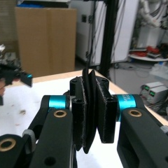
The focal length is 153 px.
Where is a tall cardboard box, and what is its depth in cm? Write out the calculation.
Position in the image: (44, 38)
Endpoints: (17, 42), (76, 43)
Span in the image = sqrt((76 - 17)^2 + (43 - 42)^2) = 59 px
Actual span ≈ 75.7 cm
Depth = focal length * actual span / span in the image = 153 * 75.7 / 59 = 196.3 cm
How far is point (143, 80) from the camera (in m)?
2.252
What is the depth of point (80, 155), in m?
0.337
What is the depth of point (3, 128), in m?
0.406
